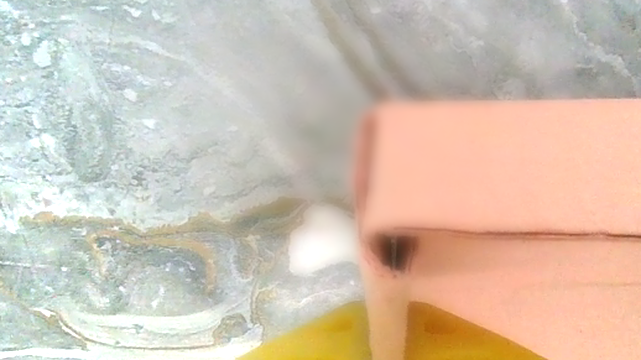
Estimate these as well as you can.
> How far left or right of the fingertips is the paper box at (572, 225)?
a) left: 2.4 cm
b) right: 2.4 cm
b)
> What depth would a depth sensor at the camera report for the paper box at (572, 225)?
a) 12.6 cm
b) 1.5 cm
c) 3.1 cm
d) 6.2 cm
d)
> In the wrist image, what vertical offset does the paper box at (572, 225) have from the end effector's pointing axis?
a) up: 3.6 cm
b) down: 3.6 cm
a)
